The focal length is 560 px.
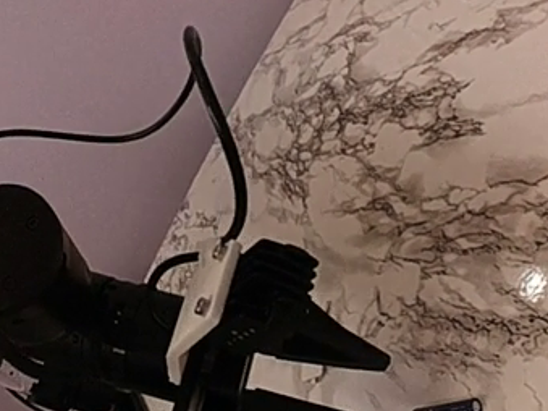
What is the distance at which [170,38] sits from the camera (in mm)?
876

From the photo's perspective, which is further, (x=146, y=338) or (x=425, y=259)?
(x=425, y=259)

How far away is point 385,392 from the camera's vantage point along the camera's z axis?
1.090ft

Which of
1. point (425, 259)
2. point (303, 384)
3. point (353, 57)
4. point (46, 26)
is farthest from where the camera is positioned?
point (46, 26)

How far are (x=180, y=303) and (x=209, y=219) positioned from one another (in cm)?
45.1

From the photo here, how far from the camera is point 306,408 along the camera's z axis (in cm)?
25.3

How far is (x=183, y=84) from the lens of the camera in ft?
2.907

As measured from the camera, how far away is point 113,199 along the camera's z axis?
86.0 cm

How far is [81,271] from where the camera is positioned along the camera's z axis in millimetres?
240

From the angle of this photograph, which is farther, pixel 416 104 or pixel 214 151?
pixel 214 151

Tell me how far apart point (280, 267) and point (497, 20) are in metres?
0.318

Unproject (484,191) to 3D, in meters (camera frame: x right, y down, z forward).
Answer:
(0.134, -0.009, 0.340)

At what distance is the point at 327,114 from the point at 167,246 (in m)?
0.361

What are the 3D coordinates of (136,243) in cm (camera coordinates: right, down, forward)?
(-22.1, 6.0, 87.9)

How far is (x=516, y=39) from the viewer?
0.375 m

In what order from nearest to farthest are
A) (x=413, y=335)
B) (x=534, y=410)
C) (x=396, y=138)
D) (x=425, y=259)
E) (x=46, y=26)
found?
(x=534, y=410) → (x=413, y=335) → (x=425, y=259) → (x=396, y=138) → (x=46, y=26)

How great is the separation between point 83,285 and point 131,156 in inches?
25.54

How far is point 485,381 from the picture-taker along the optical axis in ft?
0.900

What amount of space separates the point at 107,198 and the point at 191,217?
0.547ft

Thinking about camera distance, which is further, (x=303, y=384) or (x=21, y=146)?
(x=21, y=146)

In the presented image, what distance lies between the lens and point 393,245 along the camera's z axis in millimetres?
394

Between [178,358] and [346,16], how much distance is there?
0.535 meters

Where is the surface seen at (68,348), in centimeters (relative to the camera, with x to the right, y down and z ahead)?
(-10.2, 6.9, 25.6)
